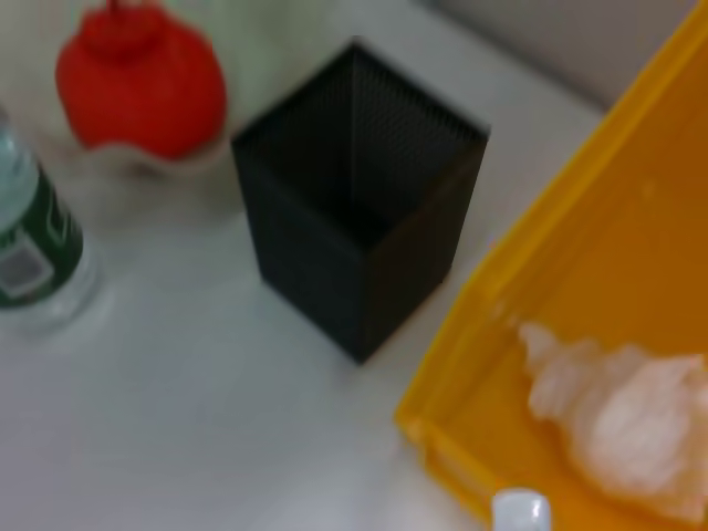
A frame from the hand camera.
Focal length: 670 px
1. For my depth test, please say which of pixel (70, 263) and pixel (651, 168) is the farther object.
pixel (651, 168)
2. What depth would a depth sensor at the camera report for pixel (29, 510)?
295 mm
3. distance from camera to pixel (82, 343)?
332 mm
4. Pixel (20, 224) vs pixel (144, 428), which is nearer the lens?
pixel (20, 224)
